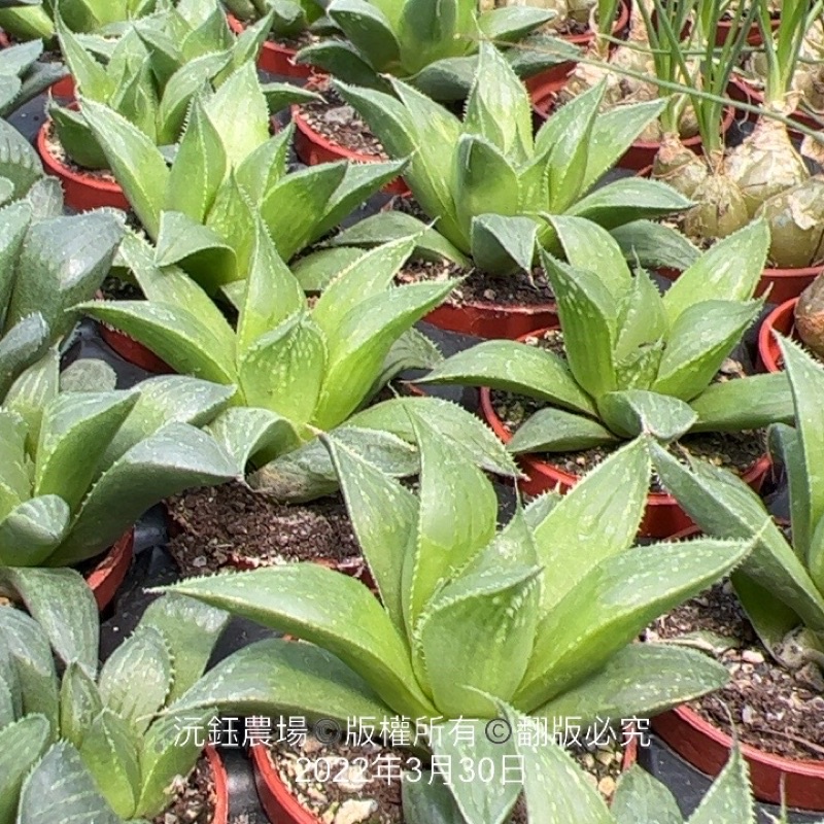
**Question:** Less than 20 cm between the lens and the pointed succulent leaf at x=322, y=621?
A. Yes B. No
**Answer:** B

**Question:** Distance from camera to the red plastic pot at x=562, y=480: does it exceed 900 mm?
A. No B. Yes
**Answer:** A

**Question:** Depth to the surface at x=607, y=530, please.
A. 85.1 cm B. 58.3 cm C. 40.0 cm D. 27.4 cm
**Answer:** C

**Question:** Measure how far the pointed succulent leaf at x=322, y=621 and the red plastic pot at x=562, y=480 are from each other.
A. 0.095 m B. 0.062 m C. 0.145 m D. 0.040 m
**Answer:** C

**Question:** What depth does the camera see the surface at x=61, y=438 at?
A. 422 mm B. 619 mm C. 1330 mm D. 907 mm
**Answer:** A

